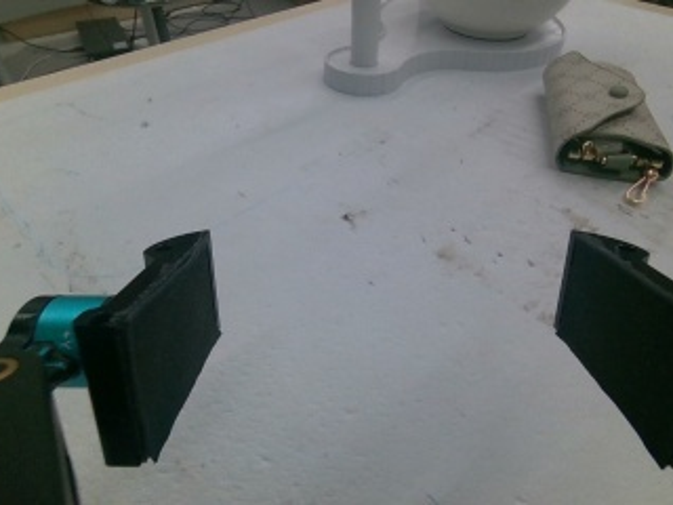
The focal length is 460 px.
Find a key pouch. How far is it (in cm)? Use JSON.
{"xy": [608, 142], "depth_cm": 25.1}
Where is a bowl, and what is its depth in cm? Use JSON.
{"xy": [493, 22], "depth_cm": 35.2}
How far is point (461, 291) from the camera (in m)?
0.196
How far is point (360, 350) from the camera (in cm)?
17.3
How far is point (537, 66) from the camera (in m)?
0.374
